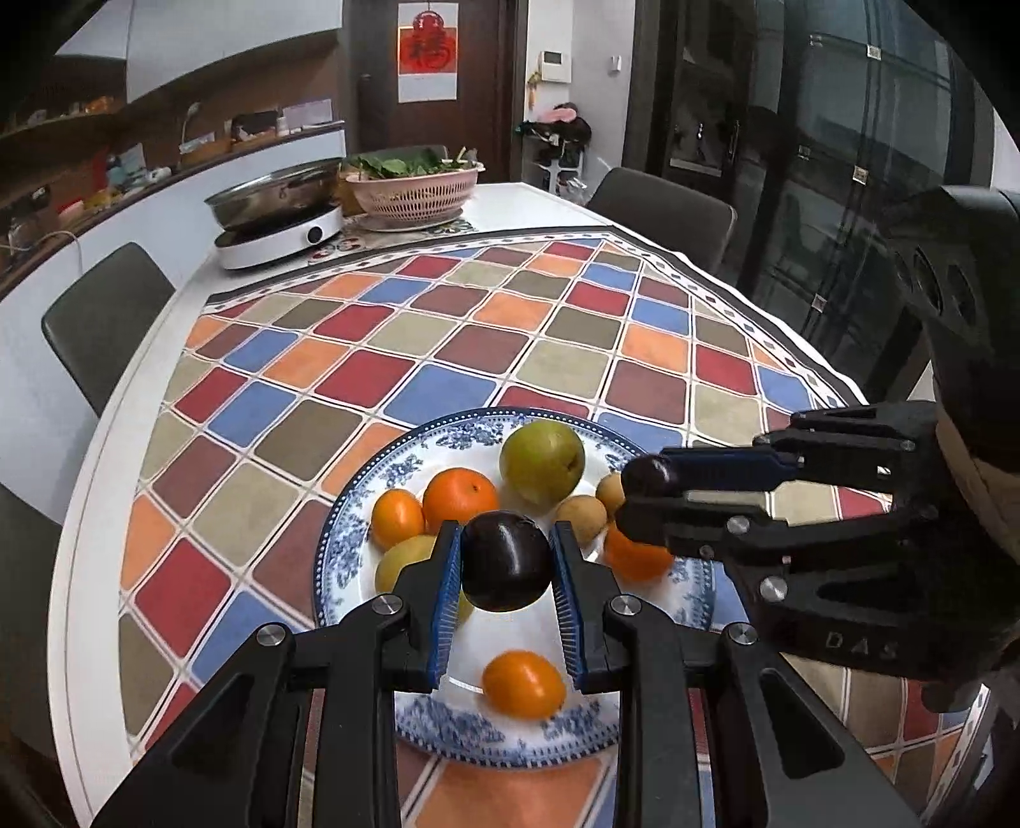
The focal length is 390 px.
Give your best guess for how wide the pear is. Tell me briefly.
The true width of the pear is 46 mm.
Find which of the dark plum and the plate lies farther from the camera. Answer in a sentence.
Between the dark plum and the plate, the greater distance from the camera belongs to the plate.
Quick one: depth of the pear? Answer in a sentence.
From where the picture was taken, the pear is about 206 mm away.
